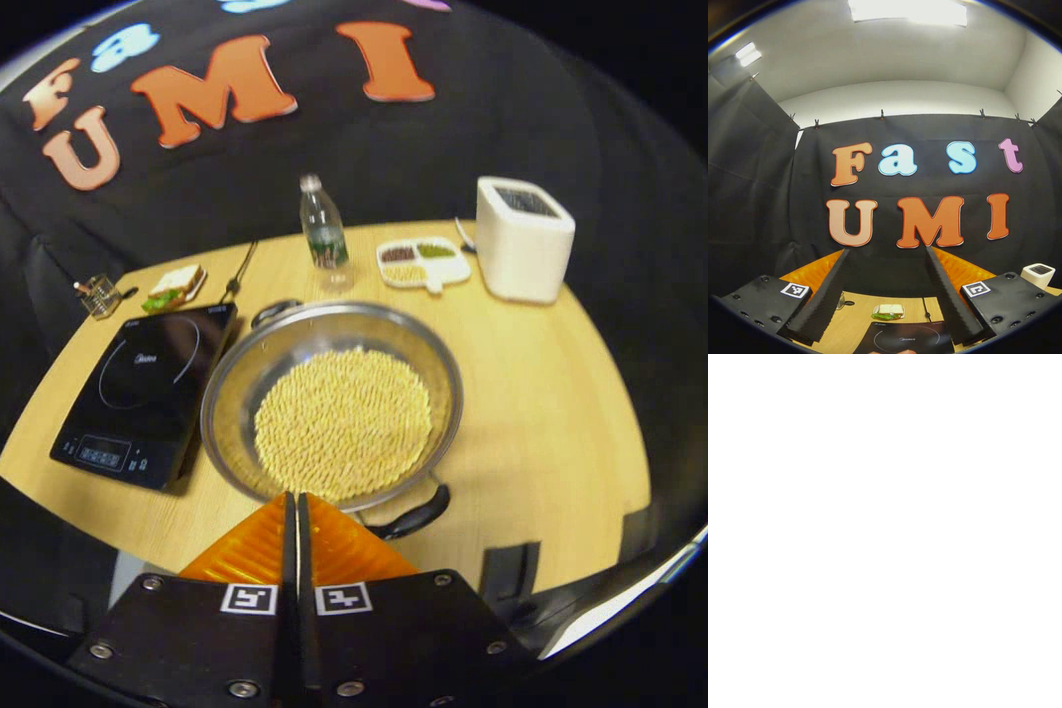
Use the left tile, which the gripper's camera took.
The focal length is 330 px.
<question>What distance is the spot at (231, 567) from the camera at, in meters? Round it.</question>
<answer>0.07m, roughly.</answer>
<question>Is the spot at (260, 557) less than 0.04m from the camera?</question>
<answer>No</answer>
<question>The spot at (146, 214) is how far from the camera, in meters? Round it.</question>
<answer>Maybe 0.67m.</answer>
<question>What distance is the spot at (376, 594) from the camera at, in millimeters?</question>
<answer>59mm.</answer>
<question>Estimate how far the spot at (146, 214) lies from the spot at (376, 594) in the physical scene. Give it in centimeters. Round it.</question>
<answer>It comes to 96cm.</answer>
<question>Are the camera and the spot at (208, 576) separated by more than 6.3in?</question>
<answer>No</answer>
